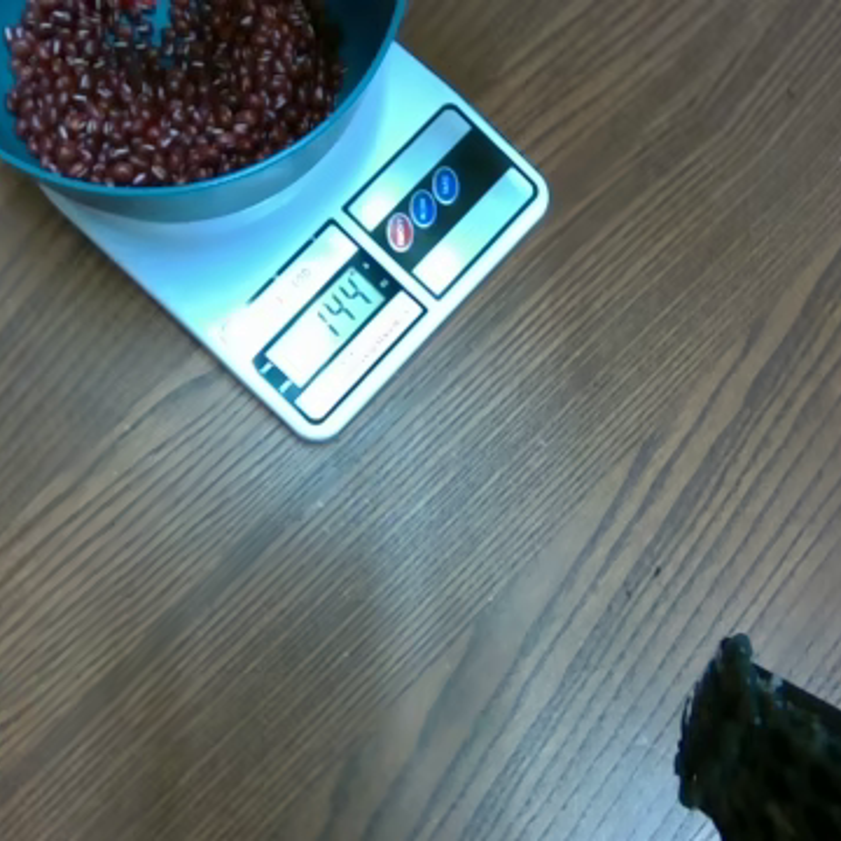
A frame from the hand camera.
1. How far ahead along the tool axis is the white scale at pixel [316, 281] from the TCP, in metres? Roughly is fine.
0.24 metres
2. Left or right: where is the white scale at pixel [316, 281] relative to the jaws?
left
